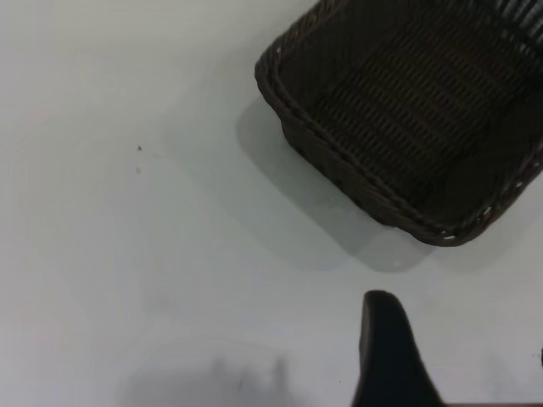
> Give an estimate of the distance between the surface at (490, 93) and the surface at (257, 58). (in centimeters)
21.9cm.
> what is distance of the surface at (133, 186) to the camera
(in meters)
0.437m.
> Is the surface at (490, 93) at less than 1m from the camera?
Yes.
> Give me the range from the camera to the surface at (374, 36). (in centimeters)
48.2cm.
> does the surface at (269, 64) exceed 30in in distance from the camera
No.
